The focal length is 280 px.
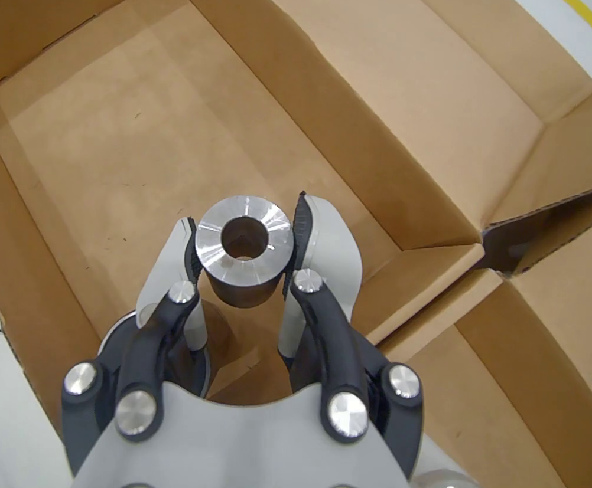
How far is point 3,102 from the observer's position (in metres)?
0.183

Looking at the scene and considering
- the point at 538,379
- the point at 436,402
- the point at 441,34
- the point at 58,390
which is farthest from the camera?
the point at 441,34

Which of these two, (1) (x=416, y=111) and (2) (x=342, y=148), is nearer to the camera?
(1) (x=416, y=111)

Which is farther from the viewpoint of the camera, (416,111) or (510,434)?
(510,434)

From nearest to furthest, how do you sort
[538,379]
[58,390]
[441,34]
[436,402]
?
[58,390] → [538,379] → [436,402] → [441,34]

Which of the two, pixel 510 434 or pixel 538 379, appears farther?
pixel 510 434

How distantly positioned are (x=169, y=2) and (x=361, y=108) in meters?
0.206

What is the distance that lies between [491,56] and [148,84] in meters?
0.303

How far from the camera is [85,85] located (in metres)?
0.192

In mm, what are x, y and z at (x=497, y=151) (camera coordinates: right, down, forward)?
(120, -55, 175)

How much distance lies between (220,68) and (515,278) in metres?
0.231

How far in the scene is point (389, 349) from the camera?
0.131 m

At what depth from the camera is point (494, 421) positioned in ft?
0.654

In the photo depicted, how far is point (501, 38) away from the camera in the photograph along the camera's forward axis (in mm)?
251

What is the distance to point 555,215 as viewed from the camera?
13.2 centimetres

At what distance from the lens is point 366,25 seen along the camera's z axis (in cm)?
17.3

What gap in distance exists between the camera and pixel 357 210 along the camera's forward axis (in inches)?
7.98

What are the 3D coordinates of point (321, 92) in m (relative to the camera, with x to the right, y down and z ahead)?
(0.015, -0.089, 0.162)

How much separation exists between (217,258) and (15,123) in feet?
0.775

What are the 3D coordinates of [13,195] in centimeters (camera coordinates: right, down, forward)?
(-20.7, -3.4, 17.2)

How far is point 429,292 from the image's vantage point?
0.444 ft

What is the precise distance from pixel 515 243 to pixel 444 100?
3.69 inches

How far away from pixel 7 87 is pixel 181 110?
156 millimetres
